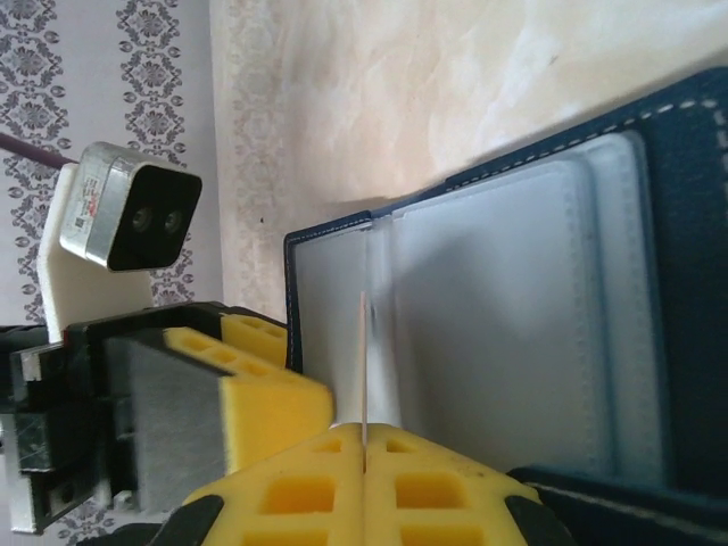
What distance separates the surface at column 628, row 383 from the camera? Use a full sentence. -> Looking through the camera, the surface at column 628, row 383 is about 63 mm away.
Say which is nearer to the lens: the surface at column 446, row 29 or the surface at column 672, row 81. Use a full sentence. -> The surface at column 446, row 29 and the surface at column 672, row 81 differ in depth, and the closer of them is the surface at column 672, row 81.
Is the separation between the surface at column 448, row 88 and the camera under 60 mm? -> no
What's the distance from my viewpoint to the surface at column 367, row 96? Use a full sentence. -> Relative to the camera, the surface at column 367, row 96 sits at a depth of 148 mm.
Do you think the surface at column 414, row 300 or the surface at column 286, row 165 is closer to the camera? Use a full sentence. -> Comparing the surface at column 414, row 300 and the surface at column 286, row 165, the smaller distance from the camera belongs to the surface at column 414, row 300.
